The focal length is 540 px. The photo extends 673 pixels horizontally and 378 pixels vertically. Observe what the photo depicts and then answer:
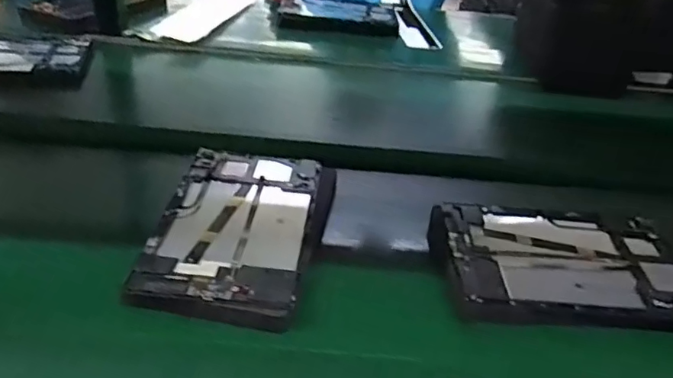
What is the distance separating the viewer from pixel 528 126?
102.6 cm

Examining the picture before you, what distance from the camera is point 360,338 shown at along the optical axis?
0.458 metres

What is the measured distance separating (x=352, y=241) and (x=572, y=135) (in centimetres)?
60.9

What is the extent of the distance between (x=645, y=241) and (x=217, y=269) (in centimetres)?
44.7

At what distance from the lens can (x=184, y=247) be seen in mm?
512

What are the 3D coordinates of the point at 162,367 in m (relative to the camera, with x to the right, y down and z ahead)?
(-0.137, 0.141, 0.423)

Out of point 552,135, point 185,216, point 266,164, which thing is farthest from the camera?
point 552,135

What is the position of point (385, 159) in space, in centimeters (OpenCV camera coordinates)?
(6.6, -4.0, 72.1)

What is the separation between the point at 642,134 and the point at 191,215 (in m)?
0.862

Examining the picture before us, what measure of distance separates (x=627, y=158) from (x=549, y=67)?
0.844 feet

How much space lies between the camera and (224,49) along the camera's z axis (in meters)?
0.978

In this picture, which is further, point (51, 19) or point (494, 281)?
point (51, 19)

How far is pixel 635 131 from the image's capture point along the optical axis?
1.005m

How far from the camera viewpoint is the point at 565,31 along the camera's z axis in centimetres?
88.7

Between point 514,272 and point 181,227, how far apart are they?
0.333 m

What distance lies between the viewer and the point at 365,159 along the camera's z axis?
2.369 feet

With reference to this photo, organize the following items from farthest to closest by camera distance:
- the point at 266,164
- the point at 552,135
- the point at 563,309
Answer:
the point at 552,135
the point at 266,164
the point at 563,309

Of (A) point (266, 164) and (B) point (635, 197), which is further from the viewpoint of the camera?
(B) point (635, 197)

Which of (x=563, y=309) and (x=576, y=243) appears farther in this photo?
(x=576, y=243)

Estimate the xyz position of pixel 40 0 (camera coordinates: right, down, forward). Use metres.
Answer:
(-0.572, -0.366, 1.038)

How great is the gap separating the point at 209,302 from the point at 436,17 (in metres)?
1.031

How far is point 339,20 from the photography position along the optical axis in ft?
3.557

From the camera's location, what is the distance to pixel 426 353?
0.454 m
